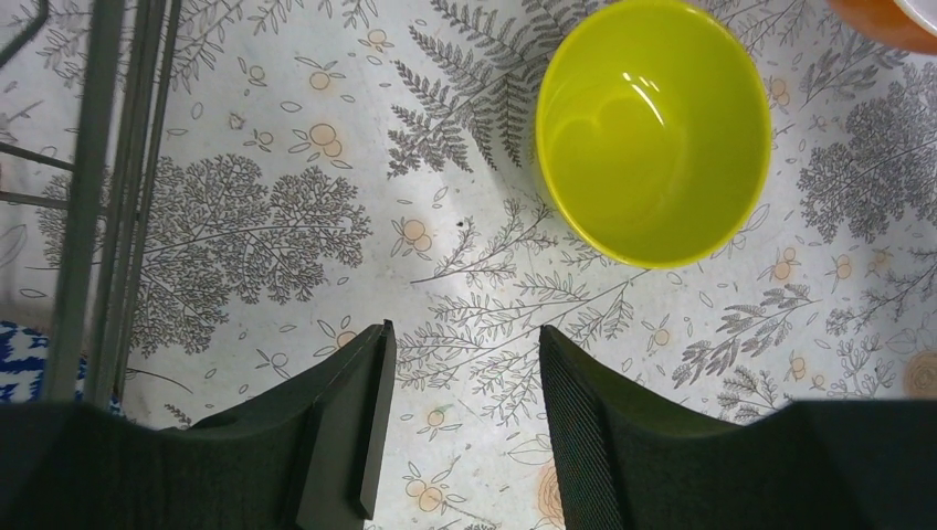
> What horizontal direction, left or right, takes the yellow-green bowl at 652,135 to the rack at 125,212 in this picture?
left
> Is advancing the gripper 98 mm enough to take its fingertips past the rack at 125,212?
Yes.
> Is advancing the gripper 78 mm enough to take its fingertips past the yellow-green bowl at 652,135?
No.
